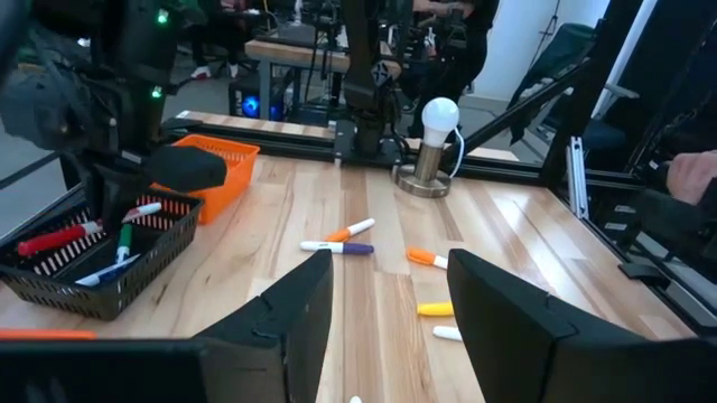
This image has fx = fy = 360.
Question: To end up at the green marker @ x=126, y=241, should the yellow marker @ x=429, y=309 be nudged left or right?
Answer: left

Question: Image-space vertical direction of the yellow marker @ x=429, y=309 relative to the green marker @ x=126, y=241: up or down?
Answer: down

